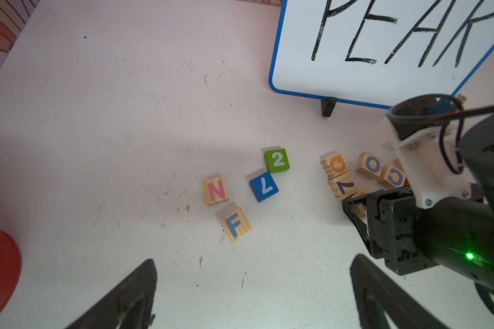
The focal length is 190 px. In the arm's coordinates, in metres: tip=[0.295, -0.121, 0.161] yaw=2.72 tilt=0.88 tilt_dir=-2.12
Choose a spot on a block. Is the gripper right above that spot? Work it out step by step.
Block: pixel (263, 185)
Going straight down, the gripper lands at: (228, 257)
Error right in the image ≈ 0.042 m
Error up in the image ≈ 0.082 m
Image right, in the arm's axes = (cos(yaw), sin(yaw)) = (cos(2.72), sin(2.72)) = (-0.912, 0.409)
Image up, in the arm's axes = (-sin(yaw), cos(yaw)) = (-0.409, -0.912)
Move = error right × image right + error up × image up = 0.042 × (-0.912, 0.409) + 0.082 × (-0.409, -0.912) = (-0.072, -0.058) m
Target = tip + move = (0.295, -0.121) + (-0.072, -0.058) = (0.223, -0.179) m
Distance to move = √((-0.072)² + (-0.058)²) = 0.092 m
Lined up (within 0.02 m)? 0.092 ≥ 0.02, so no
